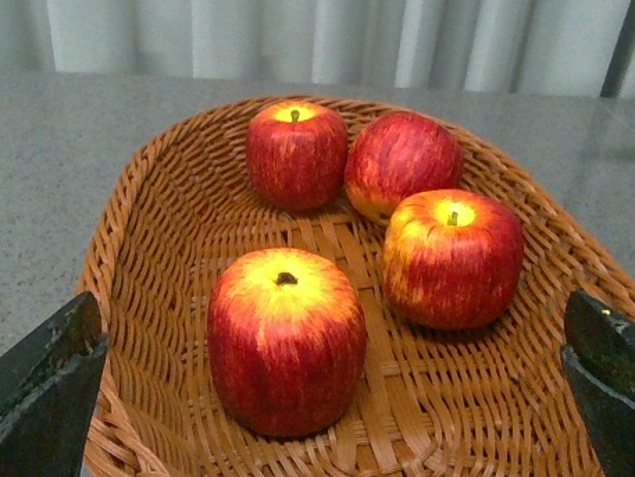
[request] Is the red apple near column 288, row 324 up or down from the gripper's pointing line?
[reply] Down.
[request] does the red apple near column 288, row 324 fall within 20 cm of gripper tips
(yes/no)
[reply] Yes.
